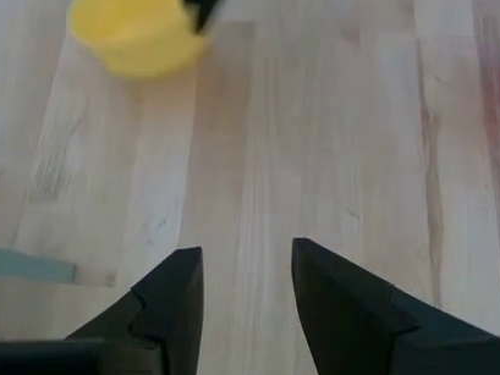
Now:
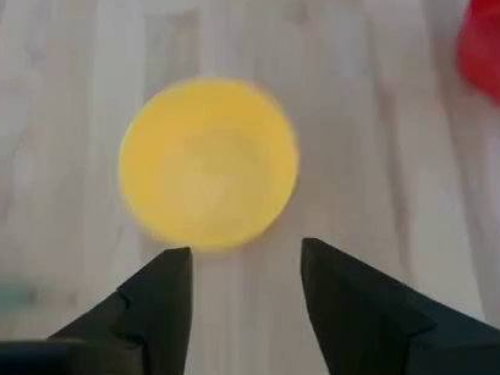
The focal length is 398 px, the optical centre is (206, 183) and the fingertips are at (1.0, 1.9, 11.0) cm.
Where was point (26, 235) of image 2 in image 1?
[73, 215]
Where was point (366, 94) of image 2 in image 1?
[409, 114]
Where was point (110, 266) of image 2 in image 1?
[148, 253]
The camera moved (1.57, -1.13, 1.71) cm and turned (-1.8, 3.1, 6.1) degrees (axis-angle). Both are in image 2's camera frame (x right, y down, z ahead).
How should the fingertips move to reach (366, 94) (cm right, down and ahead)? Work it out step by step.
Same point in image 1: (409, 114)
Lens distortion: small, but the shift is too small to rely on once the turn is undone
Estimated depth ≈ 30.9 cm
Right of the camera = (x − centre x) × depth / focal length = (366 − 206) × 30.9 / 398 = 12.4 cm
Down from the camera = (y − centre y) × depth / focal length = (94 − 183) × 30.9 / 398 = -6.9 cm
From the fingertips = (right, down, depth) − fingertips = (12.4, -6.9, 30.9) − (1.0, 1.9, 11.0) = (11.4, -8.8, 19.9) cm
If I closed now, would that point be between the fingertips? no
